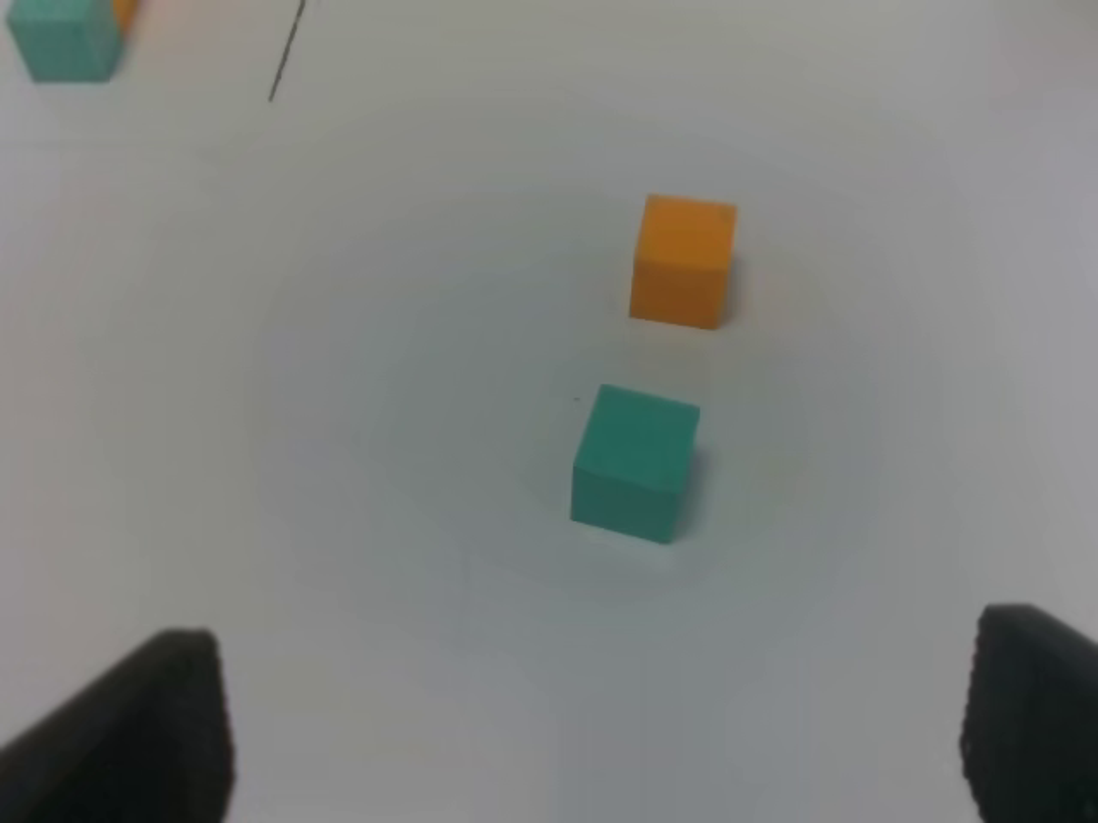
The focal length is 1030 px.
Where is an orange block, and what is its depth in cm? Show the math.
Position in the image: (688, 235)
Edges: (673, 323), (692, 199)
Size in the image = sqrt((692 - 673)^2 + (323 - 199)^2) = 125 px
Real size ≈ 5.5 cm
Depth = focal length * real size / size in the image = 1030 * 5.5 / 125 = 45.3 cm
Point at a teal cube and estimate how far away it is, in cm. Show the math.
Position in the image: (630, 470)
Edges: (616, 530), (650, 395)
Size in the image = sqrt((650 - 616)^2 + (530 - 395)^2) = 139 px
Real size ≈ 5.4 cm
Depth = focal length * real size / size in the image = 1030 * 5.4 / 139 = 40.0 cm
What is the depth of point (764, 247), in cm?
50.2
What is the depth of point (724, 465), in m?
0.423
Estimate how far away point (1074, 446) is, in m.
0.428
